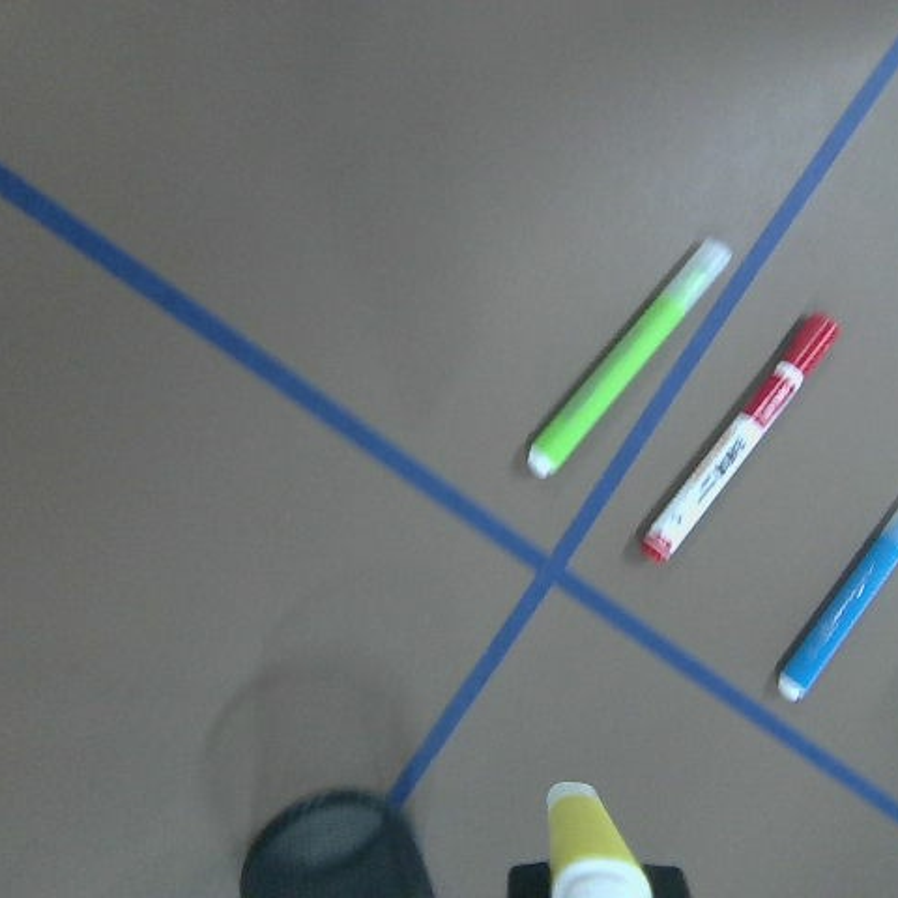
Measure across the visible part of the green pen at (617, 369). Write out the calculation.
Actual span ≈ 14.2 cm
Opposite edges: (531, 472), (723, 244)
Span in the image = √((723 - 531)² + (472 - 244)²) = 298 px
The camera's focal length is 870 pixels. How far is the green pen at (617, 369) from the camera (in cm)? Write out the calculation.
Depth = focal length × actual span / span in the image = 870 × 14.2 / 298 = 41.5 cm
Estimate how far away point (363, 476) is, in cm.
38.5
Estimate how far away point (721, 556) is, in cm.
44.7
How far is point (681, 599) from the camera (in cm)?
44.4
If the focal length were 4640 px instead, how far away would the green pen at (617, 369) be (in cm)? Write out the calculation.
Depth = focal length × actual span / span in the image = 4640 × 14.2 / 298 = 221.1 cm
